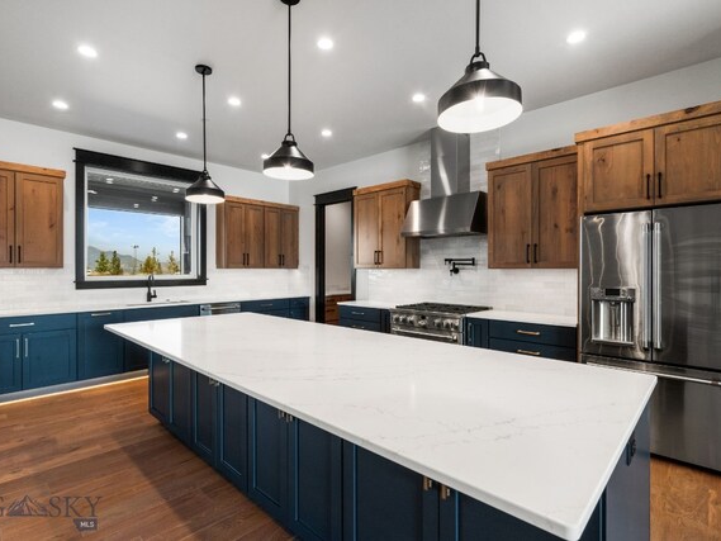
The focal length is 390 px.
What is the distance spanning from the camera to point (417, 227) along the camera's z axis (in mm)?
4396

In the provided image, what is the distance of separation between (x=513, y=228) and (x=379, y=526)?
313cm

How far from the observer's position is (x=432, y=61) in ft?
9.89

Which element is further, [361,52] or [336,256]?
[336,256]

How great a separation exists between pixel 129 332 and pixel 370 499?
81.2 inches

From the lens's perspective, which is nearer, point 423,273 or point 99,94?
point 99,94

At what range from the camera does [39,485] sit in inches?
92.0

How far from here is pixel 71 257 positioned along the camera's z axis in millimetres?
4491

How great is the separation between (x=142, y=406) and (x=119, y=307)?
1.30 meters

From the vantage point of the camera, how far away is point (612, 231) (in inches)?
114

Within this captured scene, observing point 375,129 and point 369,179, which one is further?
point 369,179

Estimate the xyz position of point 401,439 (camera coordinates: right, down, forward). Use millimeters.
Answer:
(106, 444, 1019)

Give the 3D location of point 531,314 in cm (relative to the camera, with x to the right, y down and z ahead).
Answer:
(169, 44, 385)

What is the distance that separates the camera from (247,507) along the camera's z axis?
2127 mm

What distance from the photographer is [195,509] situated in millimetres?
2110

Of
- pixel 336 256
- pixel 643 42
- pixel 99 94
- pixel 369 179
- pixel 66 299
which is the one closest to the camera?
pixel 643 42

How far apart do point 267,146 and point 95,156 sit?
2.06 m

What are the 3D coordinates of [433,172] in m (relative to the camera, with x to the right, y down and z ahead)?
(0.86, -1.14, 4.52)

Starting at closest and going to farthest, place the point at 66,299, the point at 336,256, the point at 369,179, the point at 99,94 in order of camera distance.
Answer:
the point at 99,94 < the point at 66,299 < the point at 369,179 < the point at 336,256

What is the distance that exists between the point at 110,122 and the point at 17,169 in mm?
1043

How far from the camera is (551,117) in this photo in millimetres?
3857

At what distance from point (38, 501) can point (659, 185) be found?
14.5 ft

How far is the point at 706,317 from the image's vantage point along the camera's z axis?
2533 millimetres
